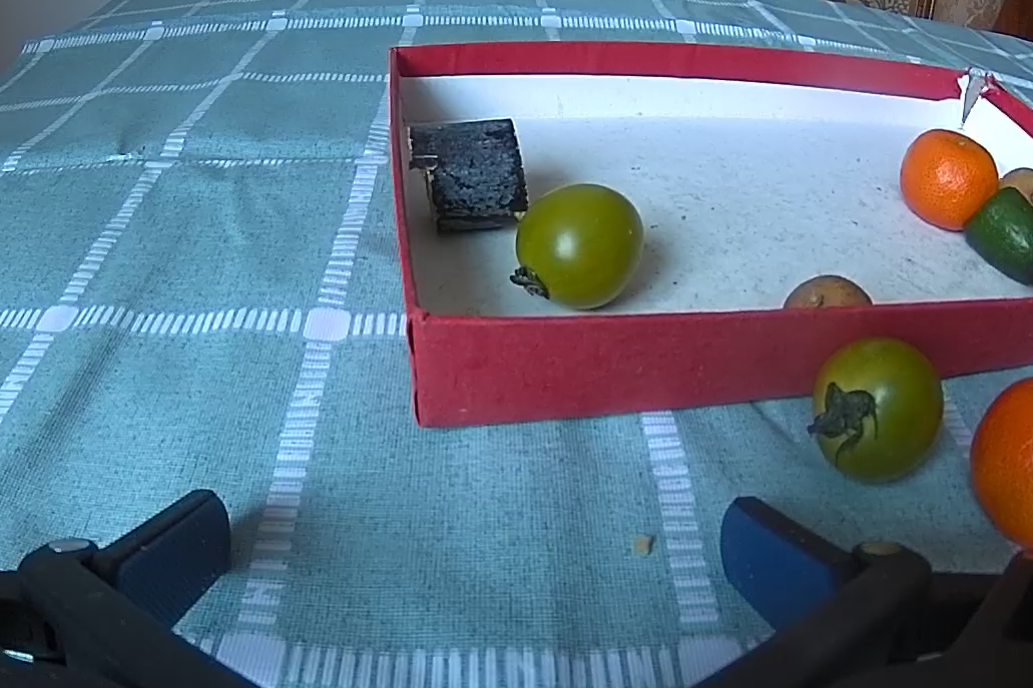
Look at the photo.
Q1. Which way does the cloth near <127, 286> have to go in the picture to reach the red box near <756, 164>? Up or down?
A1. Up.

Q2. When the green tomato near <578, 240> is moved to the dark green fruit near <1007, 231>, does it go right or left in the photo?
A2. Right.

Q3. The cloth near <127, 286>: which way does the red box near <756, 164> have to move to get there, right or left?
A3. Left.

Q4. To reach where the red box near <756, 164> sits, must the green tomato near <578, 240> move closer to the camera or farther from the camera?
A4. Farther.

